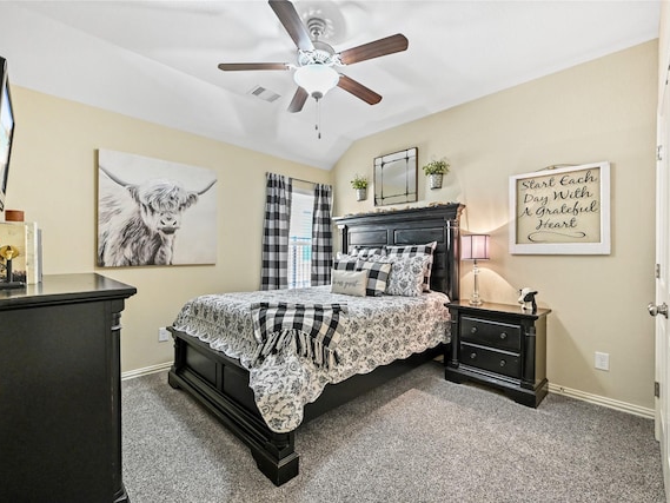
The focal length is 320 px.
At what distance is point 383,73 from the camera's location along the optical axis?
306 centimetres

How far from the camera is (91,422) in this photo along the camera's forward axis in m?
1.09

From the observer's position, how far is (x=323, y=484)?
65.7 inches

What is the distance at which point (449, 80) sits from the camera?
3.11 metres

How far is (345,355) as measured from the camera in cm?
215

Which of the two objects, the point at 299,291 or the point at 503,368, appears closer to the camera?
the point at 503,368

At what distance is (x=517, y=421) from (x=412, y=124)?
3.29 metres

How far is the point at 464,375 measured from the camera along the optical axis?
2846 millimetres

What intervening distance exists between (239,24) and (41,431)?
8.70 feet

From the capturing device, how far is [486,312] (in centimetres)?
273

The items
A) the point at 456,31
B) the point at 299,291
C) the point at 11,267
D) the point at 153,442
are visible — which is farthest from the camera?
the point at 299,291

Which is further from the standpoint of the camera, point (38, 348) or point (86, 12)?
point (86, 12)

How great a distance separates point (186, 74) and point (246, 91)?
0.56 meters

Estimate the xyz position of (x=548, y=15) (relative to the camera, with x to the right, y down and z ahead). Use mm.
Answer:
(1570, -1730, 2267)

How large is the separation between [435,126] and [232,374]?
3.32 meters

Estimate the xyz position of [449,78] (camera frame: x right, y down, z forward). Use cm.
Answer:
(113, -170, 307)

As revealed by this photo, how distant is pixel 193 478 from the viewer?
68.2 inches

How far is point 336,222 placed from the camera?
4.57 metres

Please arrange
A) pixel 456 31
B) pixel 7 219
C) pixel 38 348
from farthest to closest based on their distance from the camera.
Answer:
pixel 456 31
pixel 7 219
pixel 38 348

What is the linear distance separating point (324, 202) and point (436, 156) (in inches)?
71.3

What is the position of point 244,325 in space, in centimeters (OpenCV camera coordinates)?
(-60, 50, 216)

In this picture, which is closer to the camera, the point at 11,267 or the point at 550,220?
the point at 11,267

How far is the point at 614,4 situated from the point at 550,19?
0.38 metres
